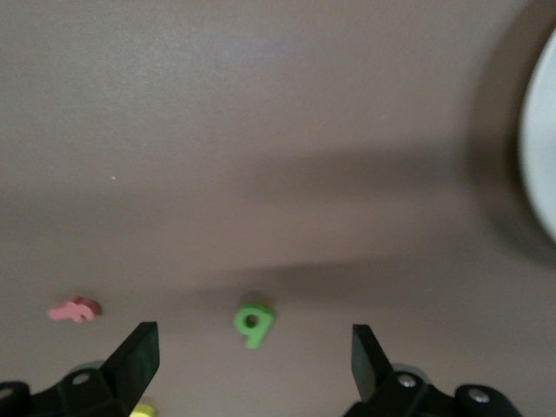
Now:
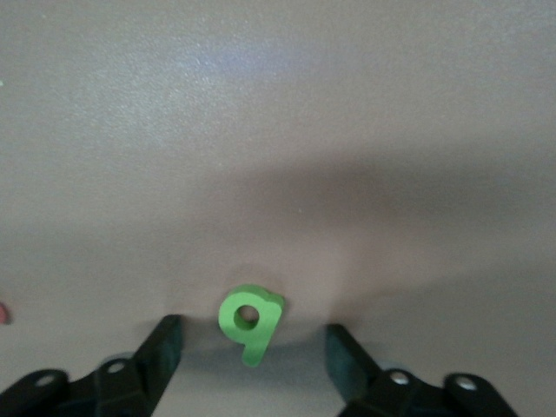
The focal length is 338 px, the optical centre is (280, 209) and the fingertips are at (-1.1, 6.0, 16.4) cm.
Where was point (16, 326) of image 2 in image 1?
[105, 317]
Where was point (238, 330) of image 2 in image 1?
[244, 327]
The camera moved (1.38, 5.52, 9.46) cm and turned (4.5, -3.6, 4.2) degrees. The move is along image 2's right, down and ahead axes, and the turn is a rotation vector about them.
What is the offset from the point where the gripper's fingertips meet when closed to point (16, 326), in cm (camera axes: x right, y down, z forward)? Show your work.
Match in image 1: (105, 317)
Lens distortion: small
With the camera's turn undone = (105, 317) rotated by (-4.5, 3.6, -4.2) degrees = (136, 355)
Disparity in x = 136 - 16 = 120 px
Pixels from centre = 136 - 280 = -144 px
Depth = (focal length * move right - pixels from centre * move ahead) / disparity = (338 * 1.38 - (-144) * 9.46) / 120 = (466.44 - (-1362.24)) / 120 = 1828.68 / 120 = 15.2 cm
Right of the camera = (x - centre x) * depth / focal length = (16 - 280) * 15.2 / 338 = -11.9 cm
Down from the camera = (y - centre y) * depth / focal length = (326 - 209) * 15.2 / 338 = 5.3 cm
From the fingertips = (right, down, depth) - fingertips = (-11.9, 5.3, 15.2) - (-1.1, 6.0, 16.4) = (-10.8, -0.7, -1.2) cm
If I closed now, would that point be between the fingertips? no
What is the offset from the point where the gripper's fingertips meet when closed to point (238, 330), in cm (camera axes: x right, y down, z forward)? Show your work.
Match in image 1: (244, 327)
Lens distortion: small
With the camera's turn undone = (244, 327) rotated by (-4.5, 3.6, -4.2) degrees = (275, 359)
Disparity in x = 275 - 238 = 37 px
Pixels from centre = 275 - 280 = -5 px
Depth = (focal length * move right - pixels from centre * move ahead) / disparity = (338 * 1.38 - (-5) * 9.46) / 37 = (466.44 - (-47.3)) / 37 = 513.74 / 37 = 13.9 cm
Right of the camera = (x - centre x) * depth / focal length = (238 - 280) * 13.9 / 338 = -1.7 cm
Down from the camera = (y - centre y) * depth / focal length = (330 - 209) * 13.9 / 338 = 5.0 cm
From the fingertips = (right, down, depth) - fingertips = (-1.7, 5.0, 13.9) - (-1.1, 6.0, 16.4) = (-0.6, -1.0, -2.5) cm
If I closed now, would that point be between the fingertips? maybe
